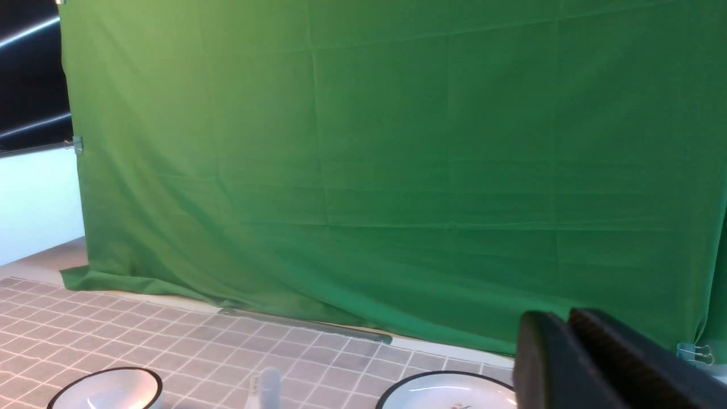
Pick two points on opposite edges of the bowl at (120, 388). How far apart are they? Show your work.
Real size ≈ 10.8 cm
Edges: (65, 387), (162, 387)
Apparent size = 162 − 65 = 97 px
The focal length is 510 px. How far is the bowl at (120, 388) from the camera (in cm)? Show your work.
Depth = focal length × real size ÷ apparent size = 510 × 10.8 ÷ 97 = 56.8 cm
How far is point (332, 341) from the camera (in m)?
0.765
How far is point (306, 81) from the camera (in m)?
0.772
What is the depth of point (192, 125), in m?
0.855
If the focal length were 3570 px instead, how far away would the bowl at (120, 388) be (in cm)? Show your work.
Depth = focal length × real size ÷ apparent size = 3570 × 10.8 ÷ 97 = 397.5 cm
